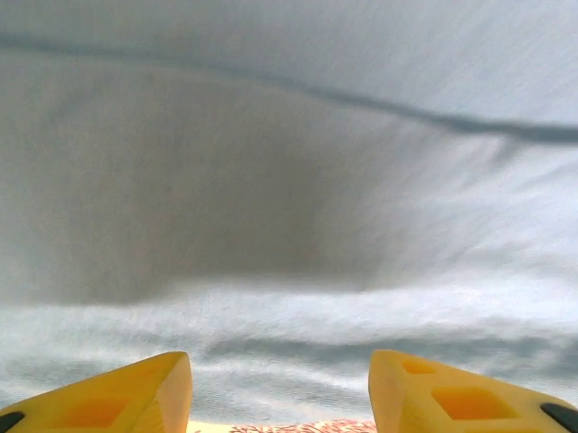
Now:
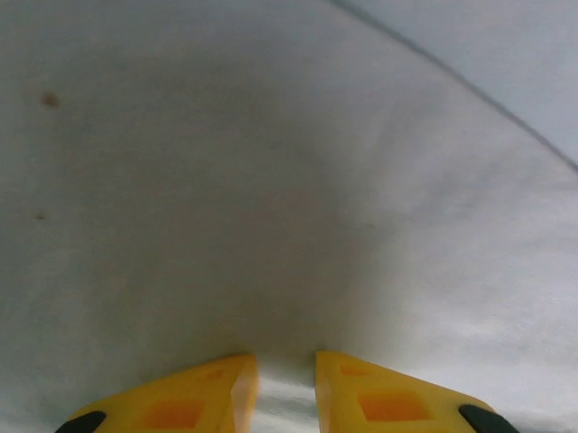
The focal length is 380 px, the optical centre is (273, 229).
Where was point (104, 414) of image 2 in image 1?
on the gripper
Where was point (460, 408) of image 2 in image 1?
on the gripper
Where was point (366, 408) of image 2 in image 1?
on the gripper
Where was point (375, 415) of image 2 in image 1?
on the gripper
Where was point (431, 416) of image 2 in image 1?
on the gripper
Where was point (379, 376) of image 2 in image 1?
on the gripper
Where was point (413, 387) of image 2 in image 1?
on the gripper
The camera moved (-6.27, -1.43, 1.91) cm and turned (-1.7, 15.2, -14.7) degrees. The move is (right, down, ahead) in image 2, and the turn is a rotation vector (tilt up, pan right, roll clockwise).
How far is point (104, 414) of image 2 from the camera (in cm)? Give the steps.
Match in image 1: it moves with the camera, so can't triangulate
Estimated depth ≈ 6.2 cm
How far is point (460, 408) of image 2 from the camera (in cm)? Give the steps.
Match in image 1: it moves with the camera, so can't triangulate
Estimated depth ≈ 6.2 cm
